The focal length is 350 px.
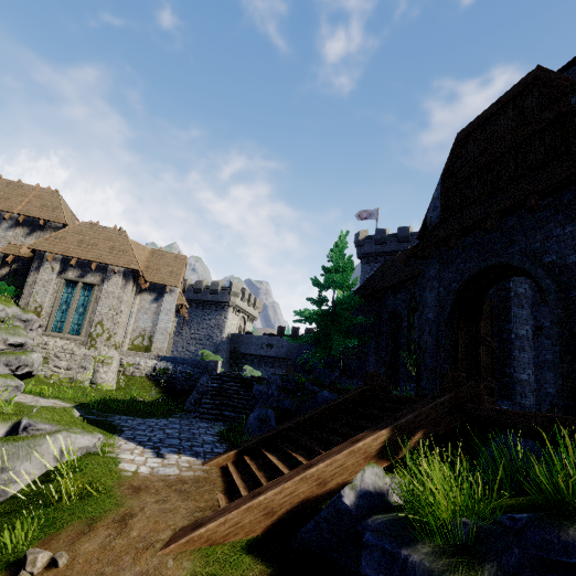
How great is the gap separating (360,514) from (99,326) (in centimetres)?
2232

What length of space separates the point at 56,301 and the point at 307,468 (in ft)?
74.3

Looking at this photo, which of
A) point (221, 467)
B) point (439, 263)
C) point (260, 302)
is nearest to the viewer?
point (221, 467)

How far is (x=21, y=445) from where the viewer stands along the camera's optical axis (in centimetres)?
685

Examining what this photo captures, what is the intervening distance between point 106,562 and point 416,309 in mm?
15601

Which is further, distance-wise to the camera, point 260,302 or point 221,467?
point 260,302

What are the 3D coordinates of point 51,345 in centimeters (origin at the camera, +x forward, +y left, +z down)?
(2138, 1444, 355)

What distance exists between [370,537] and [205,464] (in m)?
5.08

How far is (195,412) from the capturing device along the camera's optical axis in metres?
16.8

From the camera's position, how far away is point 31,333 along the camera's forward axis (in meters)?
20.5

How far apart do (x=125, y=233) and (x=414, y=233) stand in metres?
29.4

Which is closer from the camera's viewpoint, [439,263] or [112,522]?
[112,522]

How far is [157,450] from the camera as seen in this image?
8.48 meters

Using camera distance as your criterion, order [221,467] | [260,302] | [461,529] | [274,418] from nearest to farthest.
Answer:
[461,529] → [221,467] → [274,418] → [260,302]

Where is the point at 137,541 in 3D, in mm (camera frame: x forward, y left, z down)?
(4881, 2089, 3517)

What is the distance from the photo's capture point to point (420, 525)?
365 centimetres

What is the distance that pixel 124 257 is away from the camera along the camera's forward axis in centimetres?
2409

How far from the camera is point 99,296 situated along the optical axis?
23.0 meters

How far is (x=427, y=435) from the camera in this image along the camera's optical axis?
6138mm

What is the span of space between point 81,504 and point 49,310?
20.3 metres

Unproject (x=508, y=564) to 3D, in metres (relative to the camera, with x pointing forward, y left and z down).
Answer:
(3.00, -1.85, 2.33)

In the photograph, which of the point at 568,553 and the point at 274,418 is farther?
the point at 274,418

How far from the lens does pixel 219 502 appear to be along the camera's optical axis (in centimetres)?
591
